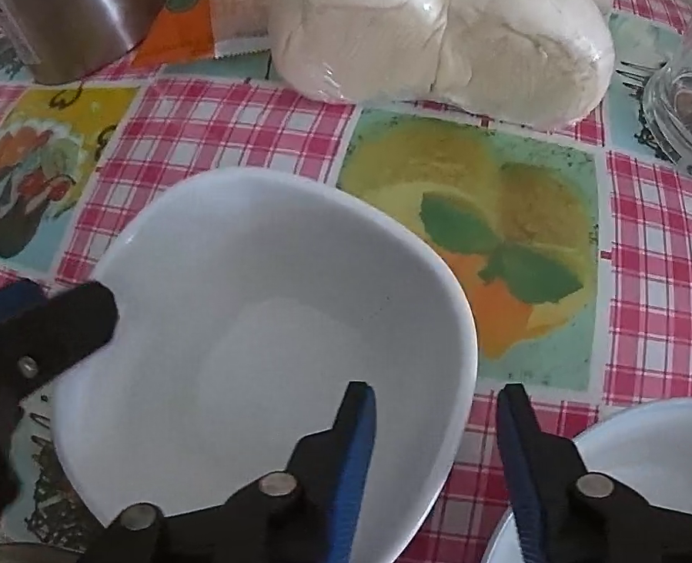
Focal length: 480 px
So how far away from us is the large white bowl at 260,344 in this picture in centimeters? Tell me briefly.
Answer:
17.7 cm, roughly.
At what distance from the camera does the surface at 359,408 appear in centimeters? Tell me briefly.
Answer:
10.4 cm, roughly.
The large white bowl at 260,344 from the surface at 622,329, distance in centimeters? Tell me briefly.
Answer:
About 14.2 cm, straight-line.
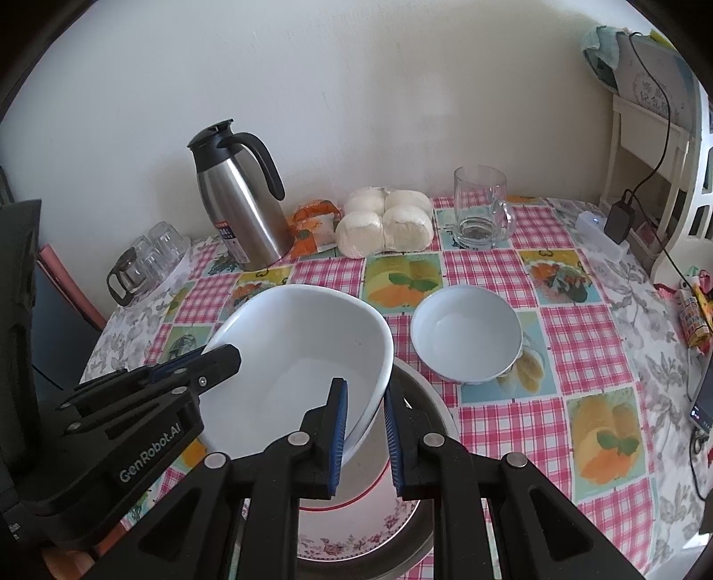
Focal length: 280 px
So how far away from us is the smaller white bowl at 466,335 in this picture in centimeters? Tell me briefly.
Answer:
28.0 cm, roughly.
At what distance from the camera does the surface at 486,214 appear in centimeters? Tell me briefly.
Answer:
34.5 cm, roughly.
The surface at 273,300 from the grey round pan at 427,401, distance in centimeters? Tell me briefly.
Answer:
About 14.6 cm, straight-line.
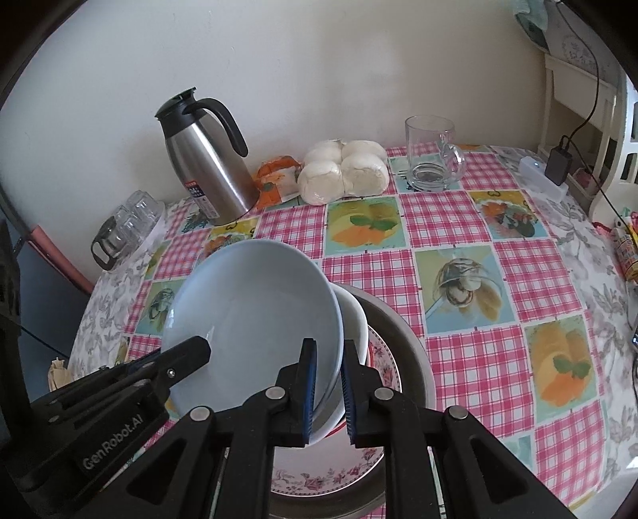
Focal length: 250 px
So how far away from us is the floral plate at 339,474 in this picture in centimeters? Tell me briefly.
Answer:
15.2 cm, roughly.
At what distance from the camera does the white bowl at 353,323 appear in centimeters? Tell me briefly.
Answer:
13.3 cm, roughly.
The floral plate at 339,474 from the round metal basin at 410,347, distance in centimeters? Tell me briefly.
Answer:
About 12.2 cm, straight-line.
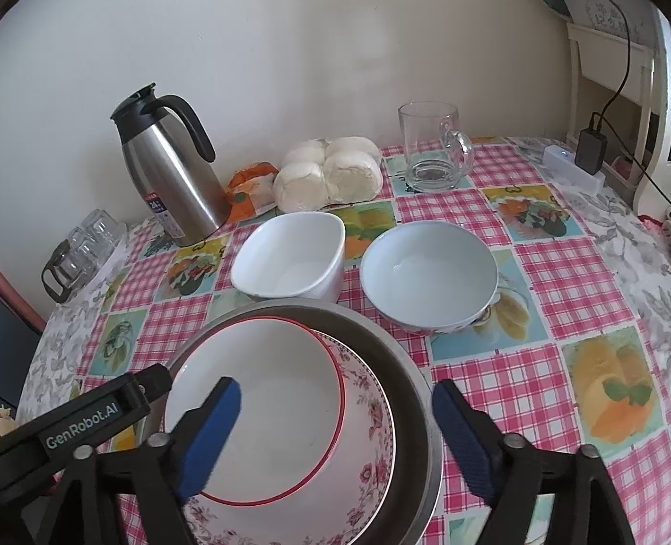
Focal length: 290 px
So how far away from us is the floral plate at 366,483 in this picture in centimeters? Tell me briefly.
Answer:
14.2 cm, roughly.
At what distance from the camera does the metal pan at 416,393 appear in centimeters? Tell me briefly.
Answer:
15.7 cm, roughly.
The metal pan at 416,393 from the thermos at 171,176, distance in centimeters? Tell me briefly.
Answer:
About 42.8 cm, straight-line.
